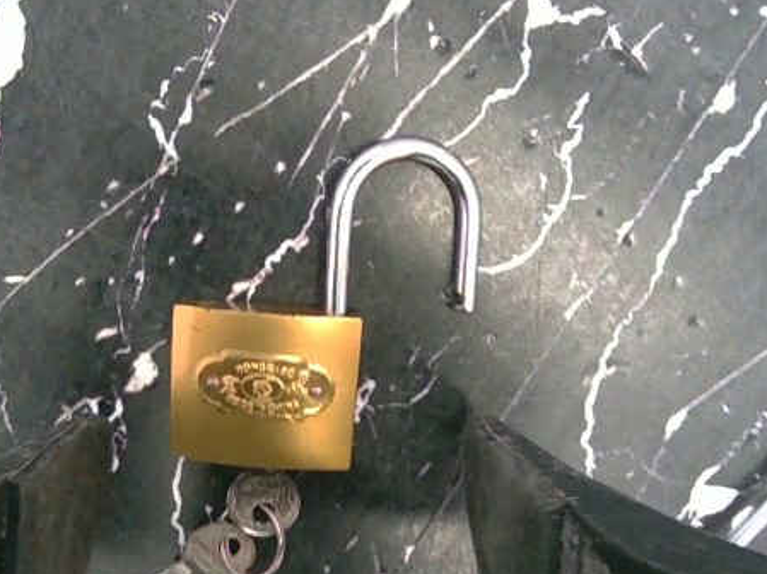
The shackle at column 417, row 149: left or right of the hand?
It's right for the shackle at column 417, row 149.
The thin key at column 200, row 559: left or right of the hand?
It's left for the thin key at column 200, row 559.
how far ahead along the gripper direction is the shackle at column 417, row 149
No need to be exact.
4 centimeters in the pointing direction.
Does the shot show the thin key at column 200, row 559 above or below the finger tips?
The thin key at column 200, row 559 appears below the finger tips in the shot.
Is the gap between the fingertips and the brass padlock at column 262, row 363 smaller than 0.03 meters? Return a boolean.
true
